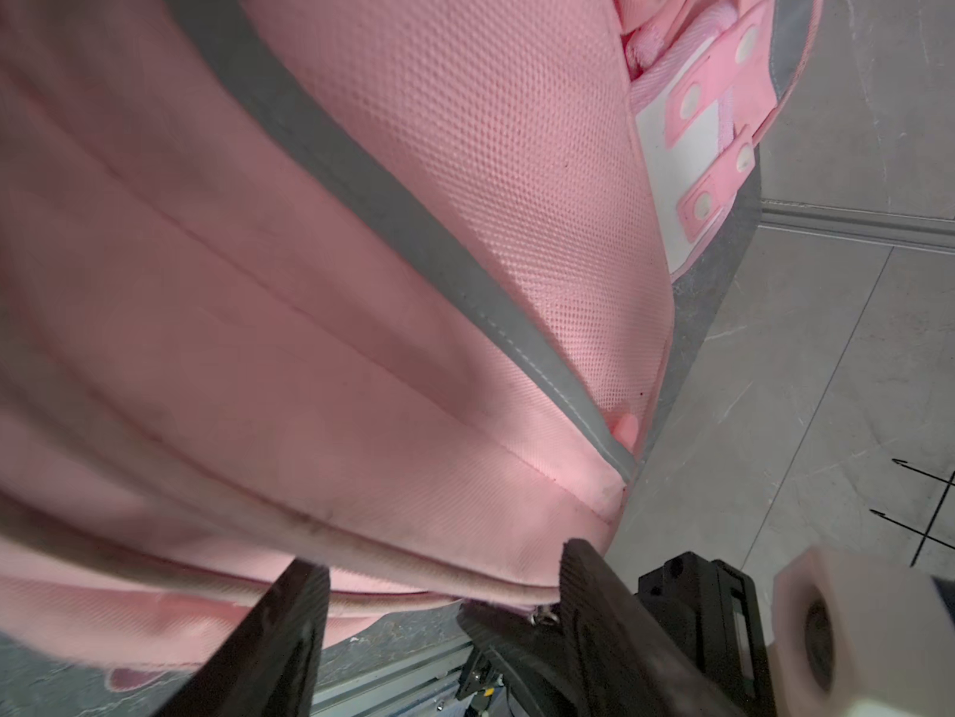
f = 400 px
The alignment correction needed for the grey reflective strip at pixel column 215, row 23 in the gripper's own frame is 3.2 centimetres left and 10.0 centimetres up.
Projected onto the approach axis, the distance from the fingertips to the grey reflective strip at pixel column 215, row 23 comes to 0.9 centimetres.
